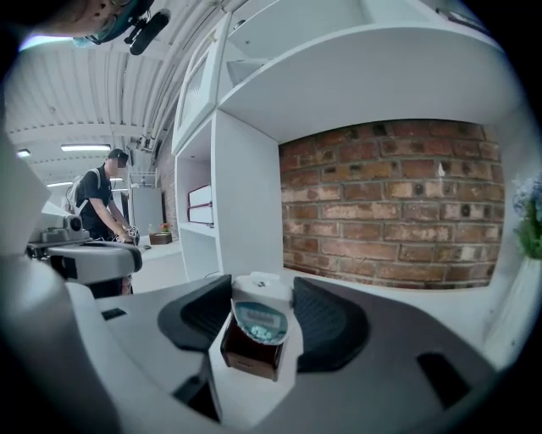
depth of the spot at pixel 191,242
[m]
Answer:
about 0.430 m
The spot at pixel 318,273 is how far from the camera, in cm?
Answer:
about 41.9 cm
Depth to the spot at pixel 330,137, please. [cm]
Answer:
about 34.7 cm
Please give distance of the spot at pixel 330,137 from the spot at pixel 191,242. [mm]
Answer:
about 597 mm
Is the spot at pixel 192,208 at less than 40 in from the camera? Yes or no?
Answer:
yes
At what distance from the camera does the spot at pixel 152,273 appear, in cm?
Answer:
about 76.2 cm
